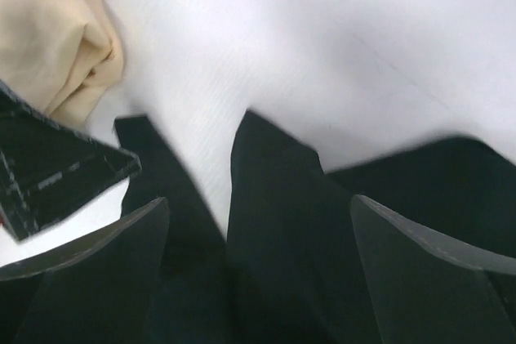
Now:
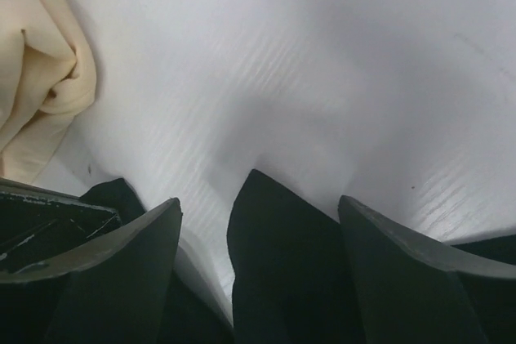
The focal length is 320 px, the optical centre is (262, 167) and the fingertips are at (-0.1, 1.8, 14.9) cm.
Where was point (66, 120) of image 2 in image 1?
[100, 91]
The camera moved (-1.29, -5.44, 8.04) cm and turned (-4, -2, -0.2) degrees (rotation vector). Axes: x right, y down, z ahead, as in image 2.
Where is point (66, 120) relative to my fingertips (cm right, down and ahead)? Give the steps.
In image 1: (100, 91)
Lens distortion: small
Corrected for the turn = (100, 91) rotated by (4, 2, 0.2) degrees = (111, 68)
Disparity in y = 68 - 120 = -52 px
Pixels from centre = 68 - 167 = -99 px
Depth = (focal length * move down - pixels from centre * move ahead) / disparity = (320 * (-5.44) - (-99) * 8.04) / (-52) = (-1740.8 - (-795.96)) / (-52) = -944.84 / (-52) = 18.2 cm
Right of the camera: about -11.3 cm
Down from the camera: about -2.7 cm
From the fingertips = (right, down, depth) - fingertips = (-11.3, -2.7, 18.2) - (-0.1, 1.8, 14.9) = (-11.2, -4.5, 3.3) cm
Would the fingertips close on that exact spot? no
